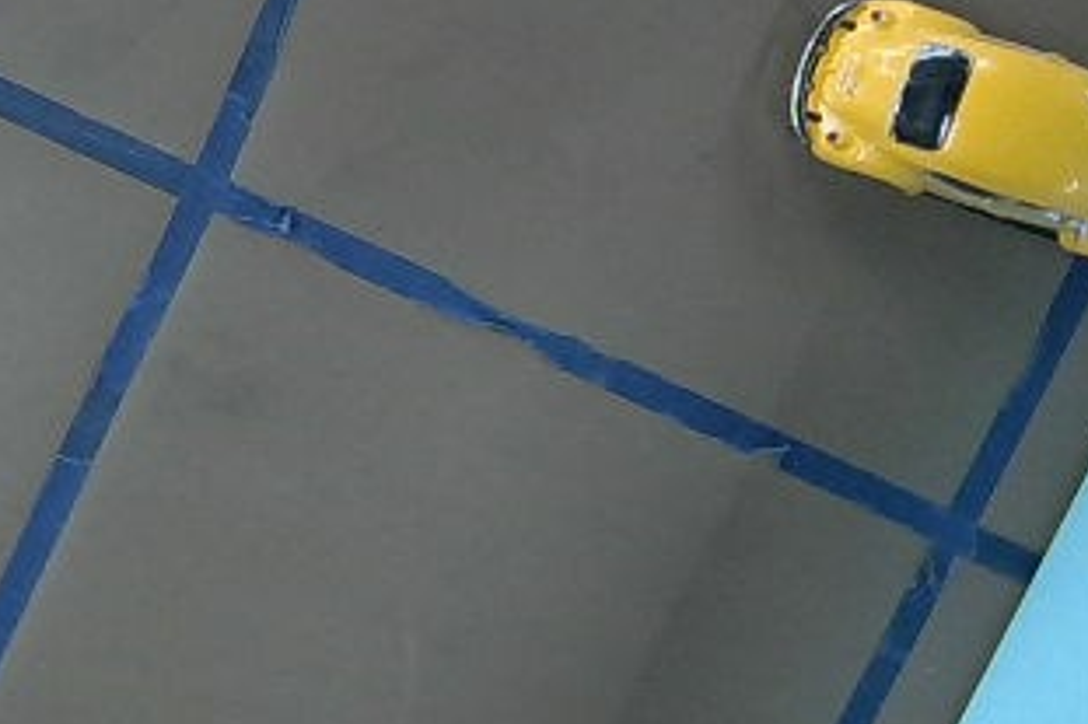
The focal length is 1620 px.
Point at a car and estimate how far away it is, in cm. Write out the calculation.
Pixel: (928, 106)
Edges: (984, 213), (1041, 55)
Size in pixels = sqrt((1041 - 984)^2 + (213 - 55)^2) = 168 px
Physical size ≈ 4.3 cm
Distance from the camera = focal length * physical size / size in pixels = 1620 * 4.3 / 168 = 41.5 cm
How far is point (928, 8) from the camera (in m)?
0.429
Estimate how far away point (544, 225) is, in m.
0.452
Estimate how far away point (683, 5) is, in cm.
44.7
